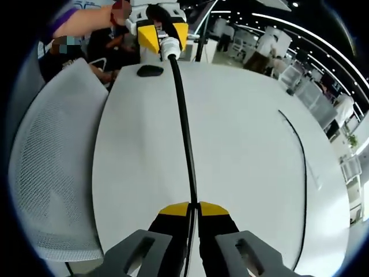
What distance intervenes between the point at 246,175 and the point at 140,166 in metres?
0.199

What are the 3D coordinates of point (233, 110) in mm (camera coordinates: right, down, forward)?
(124, -95, 326)

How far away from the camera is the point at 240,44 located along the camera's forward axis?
2.967 m

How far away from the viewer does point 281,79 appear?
1.738m

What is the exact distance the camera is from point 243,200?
18.6cm

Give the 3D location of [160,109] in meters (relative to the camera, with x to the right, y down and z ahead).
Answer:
(-0.070, -0.082, 0.282)

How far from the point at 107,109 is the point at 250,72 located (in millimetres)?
766

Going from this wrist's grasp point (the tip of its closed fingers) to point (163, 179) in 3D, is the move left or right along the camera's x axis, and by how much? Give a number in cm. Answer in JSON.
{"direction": "left", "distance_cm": 4.7}

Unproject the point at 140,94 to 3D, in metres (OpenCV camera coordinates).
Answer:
(-0.140, -0.139, 0.308)

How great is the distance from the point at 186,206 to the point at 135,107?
0.879 feet

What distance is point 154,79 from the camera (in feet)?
1.192

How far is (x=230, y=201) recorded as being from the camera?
0.184 m

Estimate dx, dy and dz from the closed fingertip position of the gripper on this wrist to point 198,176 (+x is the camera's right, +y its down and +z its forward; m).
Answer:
(0.011, -0.006, 0.078)

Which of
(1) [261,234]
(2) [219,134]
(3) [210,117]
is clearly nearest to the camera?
(1) [261,234]

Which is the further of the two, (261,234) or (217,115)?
(217,115)

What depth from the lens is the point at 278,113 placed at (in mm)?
383

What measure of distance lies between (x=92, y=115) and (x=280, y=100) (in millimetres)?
750

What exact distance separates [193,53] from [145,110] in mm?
1887

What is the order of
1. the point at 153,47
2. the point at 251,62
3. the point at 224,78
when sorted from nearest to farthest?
the point at 153,47 < the point at 224,78 < the point at 251,62

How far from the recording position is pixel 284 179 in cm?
22.1

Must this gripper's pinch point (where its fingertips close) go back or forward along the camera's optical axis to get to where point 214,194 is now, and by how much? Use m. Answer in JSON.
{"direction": "forward", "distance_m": 0.063}

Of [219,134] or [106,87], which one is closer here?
[219,134]

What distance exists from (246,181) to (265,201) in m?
0.060

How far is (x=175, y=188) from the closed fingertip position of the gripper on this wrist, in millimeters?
66

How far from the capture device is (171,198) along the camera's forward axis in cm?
17.5

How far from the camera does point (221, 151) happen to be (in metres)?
0.239

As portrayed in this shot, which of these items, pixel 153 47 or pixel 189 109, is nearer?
pixel 153 47
